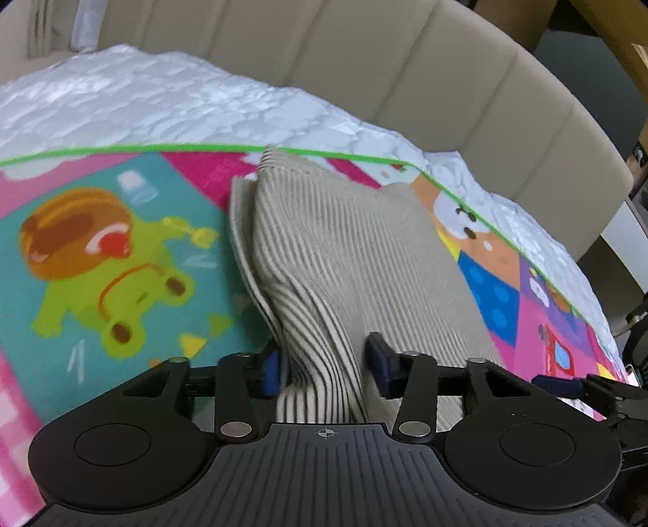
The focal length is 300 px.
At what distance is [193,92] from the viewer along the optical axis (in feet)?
1.17

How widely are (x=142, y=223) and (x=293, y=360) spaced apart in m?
0.14

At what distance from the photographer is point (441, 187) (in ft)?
1.35

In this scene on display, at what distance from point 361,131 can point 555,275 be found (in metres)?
0.44

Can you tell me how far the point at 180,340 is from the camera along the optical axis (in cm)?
14.4

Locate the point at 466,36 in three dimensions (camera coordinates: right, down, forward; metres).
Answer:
(0.261, -0.426, 0.392)

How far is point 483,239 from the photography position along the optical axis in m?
0.37

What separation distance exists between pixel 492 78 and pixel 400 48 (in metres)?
0.19

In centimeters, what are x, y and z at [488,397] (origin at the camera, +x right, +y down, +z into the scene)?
(4.5, 3.5, 6.9)

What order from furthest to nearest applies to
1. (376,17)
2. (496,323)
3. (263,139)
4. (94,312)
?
1. (376,17)
2. (263,139)
3. (496,323)
4. (94,312)

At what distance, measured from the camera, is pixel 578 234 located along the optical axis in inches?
23.52

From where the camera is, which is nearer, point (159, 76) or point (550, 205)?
point (159, 76)

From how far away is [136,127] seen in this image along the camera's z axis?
0.25m

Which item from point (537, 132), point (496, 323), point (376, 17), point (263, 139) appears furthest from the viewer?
point (537, 132)

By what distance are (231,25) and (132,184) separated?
46.0cm

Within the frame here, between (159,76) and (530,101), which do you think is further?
(530,101)

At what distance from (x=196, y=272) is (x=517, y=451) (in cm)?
18.0

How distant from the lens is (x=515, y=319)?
284 mm

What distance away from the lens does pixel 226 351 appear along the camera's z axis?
152 millimetres

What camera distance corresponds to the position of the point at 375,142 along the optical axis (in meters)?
0.46

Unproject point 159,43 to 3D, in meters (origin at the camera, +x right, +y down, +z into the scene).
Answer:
(-0.350, -0.476, 0.441)

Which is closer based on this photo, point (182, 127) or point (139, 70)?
point (182, 127)

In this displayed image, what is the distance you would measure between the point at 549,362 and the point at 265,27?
2.237 ft
